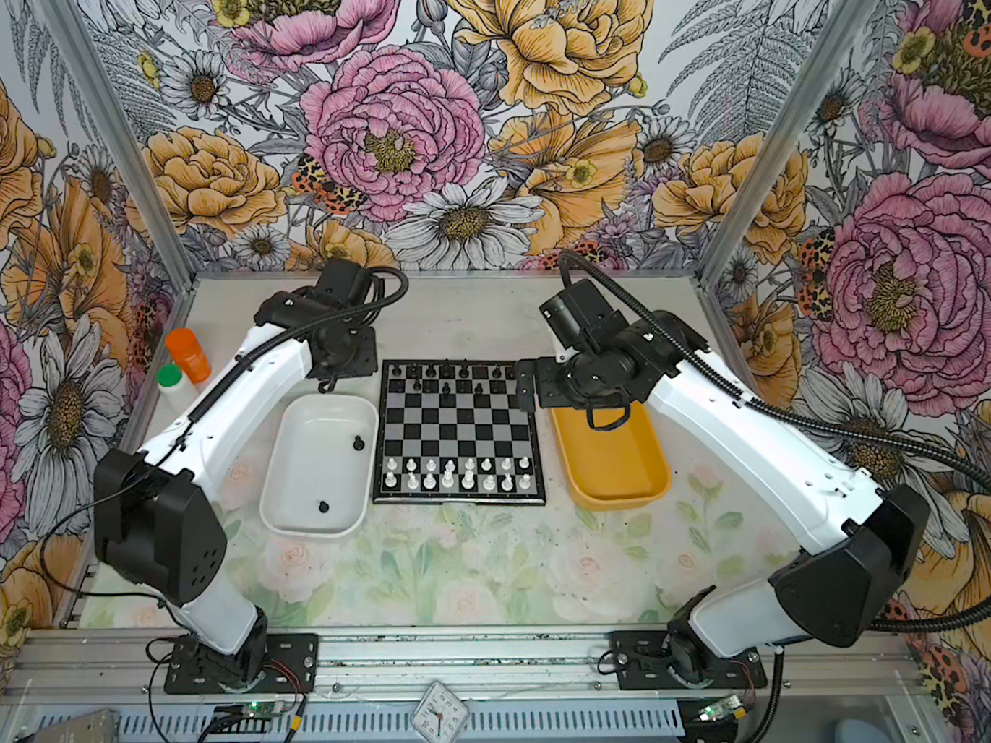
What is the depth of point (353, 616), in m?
0.796
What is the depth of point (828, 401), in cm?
92.4
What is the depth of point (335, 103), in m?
0.984
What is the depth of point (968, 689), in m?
0.683
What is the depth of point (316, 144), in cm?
104.5
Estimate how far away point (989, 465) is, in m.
0.659
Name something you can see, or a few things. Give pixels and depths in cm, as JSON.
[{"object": "aluminium frame rail", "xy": [94, 666], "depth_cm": 76.3}, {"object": "black white chess board", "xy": [446, 431], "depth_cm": 98.1}, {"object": "orange bottle", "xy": [186, 347], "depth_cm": 99.4}, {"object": "white bottle green cap", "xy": [175, 392], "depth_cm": 95.0}]
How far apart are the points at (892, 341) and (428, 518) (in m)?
0.737
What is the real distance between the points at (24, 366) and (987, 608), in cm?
107.4
